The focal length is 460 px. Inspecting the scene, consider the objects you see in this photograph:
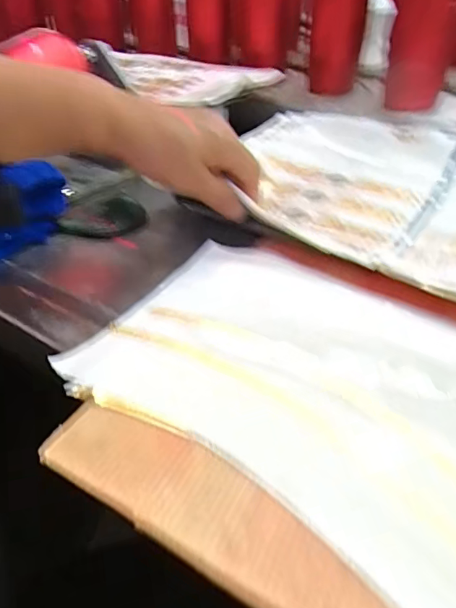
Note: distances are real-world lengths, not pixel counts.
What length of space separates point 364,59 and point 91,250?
0.58 m

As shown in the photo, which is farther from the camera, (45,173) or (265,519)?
(45,173)

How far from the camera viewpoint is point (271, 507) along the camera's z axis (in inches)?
7.62

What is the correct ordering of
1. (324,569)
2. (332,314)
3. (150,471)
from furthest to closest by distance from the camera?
(332,314) > (150,471) > (324,569)

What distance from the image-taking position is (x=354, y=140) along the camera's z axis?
0.53m

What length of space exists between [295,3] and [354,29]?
10.5 cm

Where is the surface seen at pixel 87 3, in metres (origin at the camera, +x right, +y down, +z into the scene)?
(-0.280, -0.597, 0.889)

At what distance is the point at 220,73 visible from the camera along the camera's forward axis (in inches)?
24.25

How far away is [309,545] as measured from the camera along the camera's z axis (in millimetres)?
181

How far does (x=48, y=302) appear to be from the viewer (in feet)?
1.02

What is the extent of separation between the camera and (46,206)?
38.6cm

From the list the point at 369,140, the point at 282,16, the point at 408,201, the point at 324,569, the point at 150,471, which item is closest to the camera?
the point at 324,569

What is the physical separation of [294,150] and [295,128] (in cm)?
7.1

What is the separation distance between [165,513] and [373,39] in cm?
75.1

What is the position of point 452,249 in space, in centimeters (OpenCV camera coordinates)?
(18.0, -4.4, 37.3)

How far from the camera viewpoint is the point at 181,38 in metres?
0.88

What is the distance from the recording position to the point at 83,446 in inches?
8.43

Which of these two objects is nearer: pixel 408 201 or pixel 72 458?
pixel 72 458

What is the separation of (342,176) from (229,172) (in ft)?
0.58

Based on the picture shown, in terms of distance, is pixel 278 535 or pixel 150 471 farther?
pixel 150 471

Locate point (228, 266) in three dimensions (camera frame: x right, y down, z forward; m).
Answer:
(0.000, -0.028, 0.335)

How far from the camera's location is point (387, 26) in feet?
2.27

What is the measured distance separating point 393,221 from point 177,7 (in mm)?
653
